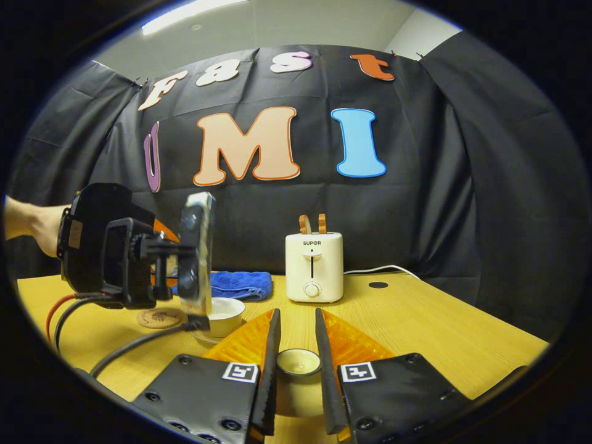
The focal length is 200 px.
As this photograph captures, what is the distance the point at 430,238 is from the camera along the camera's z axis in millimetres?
560

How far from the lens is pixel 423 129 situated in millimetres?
552

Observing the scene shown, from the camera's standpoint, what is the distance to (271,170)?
0.629m

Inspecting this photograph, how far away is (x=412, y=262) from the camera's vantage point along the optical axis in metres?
0.585

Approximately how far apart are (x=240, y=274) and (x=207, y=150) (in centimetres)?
51.0

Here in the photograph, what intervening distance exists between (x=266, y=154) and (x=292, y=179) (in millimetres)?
134

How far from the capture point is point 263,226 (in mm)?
650

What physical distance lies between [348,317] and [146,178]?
0.947 metres

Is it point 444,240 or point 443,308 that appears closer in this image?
point 443,308

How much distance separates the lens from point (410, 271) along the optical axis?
590 millimetres

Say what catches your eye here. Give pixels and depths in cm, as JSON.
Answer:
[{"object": "yellow wooden table", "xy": [430, 333], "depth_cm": 20.5}, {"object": "folded blue towel", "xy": [238, 283], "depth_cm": 46.7}, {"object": "small round teacup lid", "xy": [295, 364], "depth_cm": 8.2}, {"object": "cream toaster", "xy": [311, 265], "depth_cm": 39.6}]

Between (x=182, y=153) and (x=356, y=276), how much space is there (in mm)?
833

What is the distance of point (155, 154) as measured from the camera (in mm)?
551

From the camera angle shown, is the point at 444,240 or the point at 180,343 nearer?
the point at 180,343

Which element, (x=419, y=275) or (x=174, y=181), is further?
(x=174, y=181)

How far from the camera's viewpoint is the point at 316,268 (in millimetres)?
393

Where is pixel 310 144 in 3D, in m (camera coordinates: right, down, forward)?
(0.048, -0.299, 0.619)

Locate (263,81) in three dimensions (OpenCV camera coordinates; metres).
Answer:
(-0.146, -0.685, 0.630)
